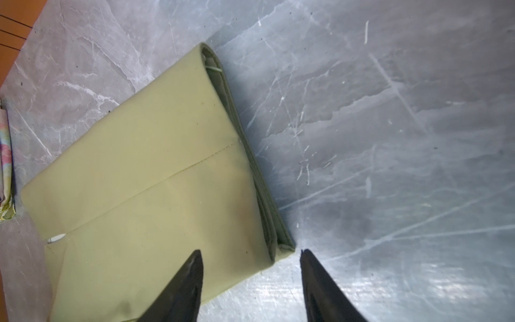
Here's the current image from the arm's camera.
Operator: Distance of the cloth at [154, 190] from the lens (cm)? Spell it out.
Robot: sixteen centimetres
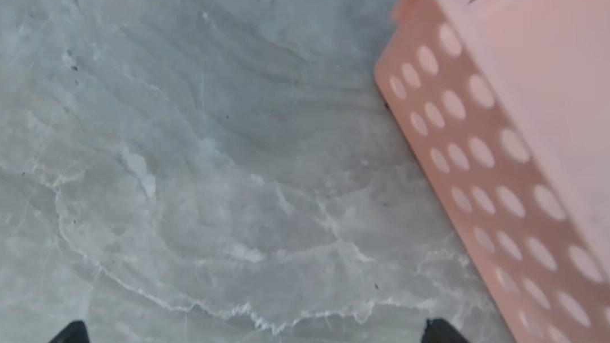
Operator: Distance of the pink perforated basket at [595, 68] from the lens (cm)? Spell it out.
Robot: seventeen centimetres
